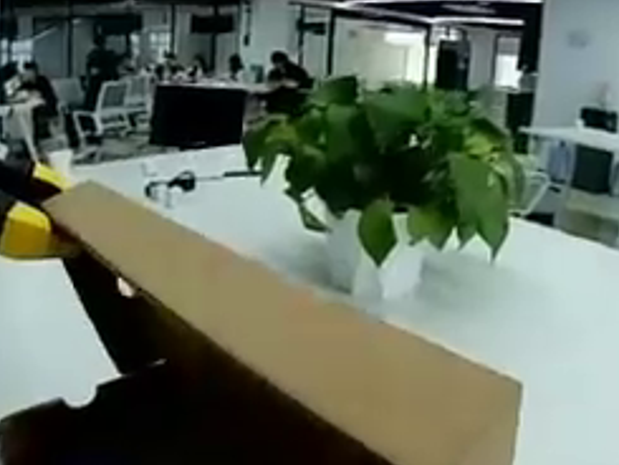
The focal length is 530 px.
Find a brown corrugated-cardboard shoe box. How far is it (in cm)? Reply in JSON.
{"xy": [322, 398], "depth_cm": 12.8}
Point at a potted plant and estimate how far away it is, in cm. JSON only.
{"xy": [410, 175], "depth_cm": 63.7}
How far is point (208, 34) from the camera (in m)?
5.986
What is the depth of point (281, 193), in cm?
125.1
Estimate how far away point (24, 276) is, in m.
0.723
